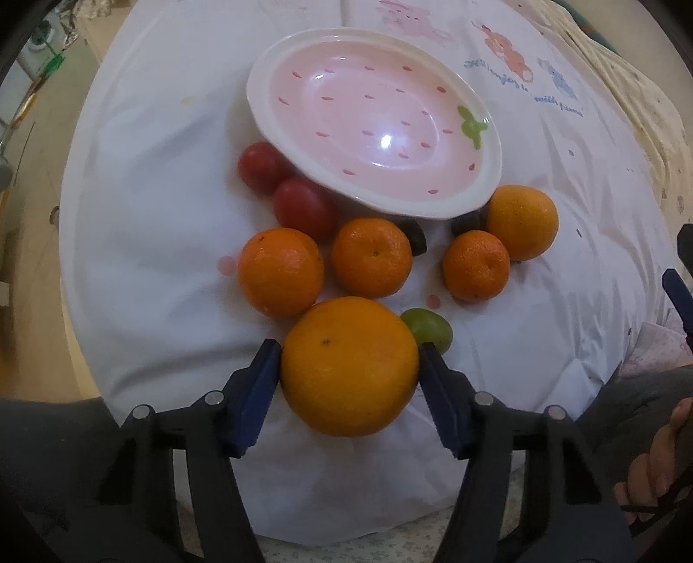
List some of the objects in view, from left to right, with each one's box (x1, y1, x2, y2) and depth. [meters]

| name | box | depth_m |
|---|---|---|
| red tomato | [237, 141, 294, 195] | 0.129 |
| pink strawberry plate | [247, 28, 502, 219] | 0.178 |
| red tomato | [273, 177, 339, 243] | 0.129 |
| green lime | [400, 308, 453, 354] | 0.130 |

